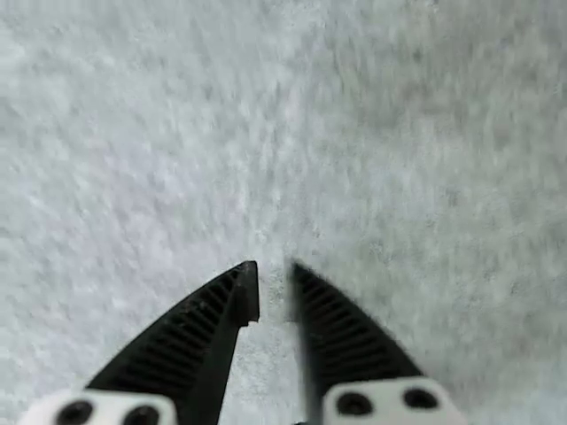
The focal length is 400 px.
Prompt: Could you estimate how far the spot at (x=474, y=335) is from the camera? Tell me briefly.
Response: 9.2 in from the camera.

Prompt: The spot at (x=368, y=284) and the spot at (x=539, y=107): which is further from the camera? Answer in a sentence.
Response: I think the spot at (x=368, y=284).

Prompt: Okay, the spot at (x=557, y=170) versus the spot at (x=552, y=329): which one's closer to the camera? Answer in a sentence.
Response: The spot at (x=557, y=170) is nearer the lens.

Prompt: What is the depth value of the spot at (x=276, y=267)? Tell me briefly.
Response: About 8.3 in from the camera.

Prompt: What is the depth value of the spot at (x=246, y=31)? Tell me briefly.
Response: Maybe 6.1 in.

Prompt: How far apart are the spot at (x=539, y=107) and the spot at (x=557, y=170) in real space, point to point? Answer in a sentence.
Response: I'd say 1.3 in.

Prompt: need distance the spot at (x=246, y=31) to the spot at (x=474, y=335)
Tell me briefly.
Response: About 8.1 in apart.

